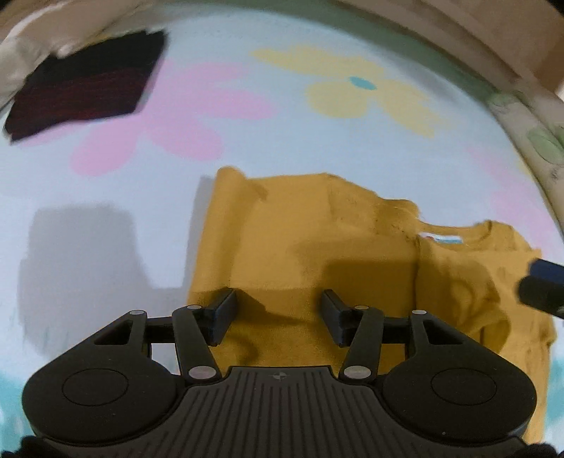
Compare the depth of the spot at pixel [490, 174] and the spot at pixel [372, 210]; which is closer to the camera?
the spot at pixel [372, 210]
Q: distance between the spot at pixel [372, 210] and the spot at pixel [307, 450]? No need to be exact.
approx. 198 mm
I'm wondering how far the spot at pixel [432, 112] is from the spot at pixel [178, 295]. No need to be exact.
approx. 475 mm
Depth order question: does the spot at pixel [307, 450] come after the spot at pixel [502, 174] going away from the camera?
no
